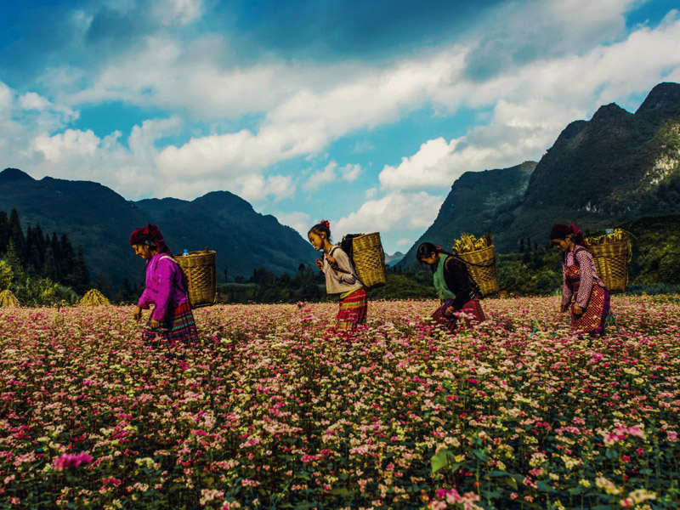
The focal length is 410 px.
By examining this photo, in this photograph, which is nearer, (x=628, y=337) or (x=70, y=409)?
(x=70, y=409)

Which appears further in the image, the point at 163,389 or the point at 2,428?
the point at 163,389

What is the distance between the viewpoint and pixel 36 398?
16.0ft

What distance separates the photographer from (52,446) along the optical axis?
333cm

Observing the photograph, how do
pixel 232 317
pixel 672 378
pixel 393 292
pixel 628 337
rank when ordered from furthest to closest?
pixel 393 292 > pixel 232 317 > pixel 628 337 > pixel 672 378

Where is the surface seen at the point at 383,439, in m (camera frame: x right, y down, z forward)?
(0.40, 1.66, 3.75)

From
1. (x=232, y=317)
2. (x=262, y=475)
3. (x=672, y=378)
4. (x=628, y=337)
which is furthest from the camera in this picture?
(x=232, y=317)

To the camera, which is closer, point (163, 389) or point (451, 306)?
point (163, 389)

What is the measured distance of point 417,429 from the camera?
402 cm

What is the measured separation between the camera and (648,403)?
4801mm

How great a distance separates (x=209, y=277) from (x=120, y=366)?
272 cm

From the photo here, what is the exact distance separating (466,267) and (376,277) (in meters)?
1.74

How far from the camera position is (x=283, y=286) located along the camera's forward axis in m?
47.8

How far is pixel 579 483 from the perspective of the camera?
119 inches

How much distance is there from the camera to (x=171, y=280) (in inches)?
259

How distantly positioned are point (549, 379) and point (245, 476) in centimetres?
357

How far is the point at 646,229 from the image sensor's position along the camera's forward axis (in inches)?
1540

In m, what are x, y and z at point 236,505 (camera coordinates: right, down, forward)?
(-0.67, 1.63, 2.70)

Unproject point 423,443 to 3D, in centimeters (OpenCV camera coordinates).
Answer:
(72, 162, 357)

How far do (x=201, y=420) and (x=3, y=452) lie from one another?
5.09 ft

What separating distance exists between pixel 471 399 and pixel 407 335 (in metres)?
3.15

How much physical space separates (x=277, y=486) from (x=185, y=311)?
12.8 ft

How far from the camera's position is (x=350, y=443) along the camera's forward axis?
344cm
